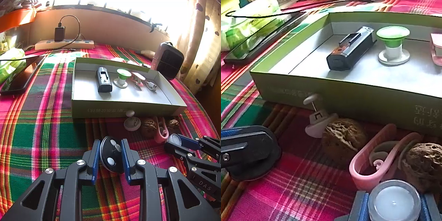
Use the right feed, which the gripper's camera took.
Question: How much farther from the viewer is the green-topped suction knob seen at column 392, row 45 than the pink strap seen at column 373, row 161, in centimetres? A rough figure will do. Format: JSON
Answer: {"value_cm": 8}

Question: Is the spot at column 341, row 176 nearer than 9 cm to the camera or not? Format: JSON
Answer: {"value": false}

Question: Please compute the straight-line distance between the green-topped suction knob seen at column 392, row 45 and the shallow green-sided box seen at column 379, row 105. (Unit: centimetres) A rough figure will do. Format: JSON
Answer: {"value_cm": 9}

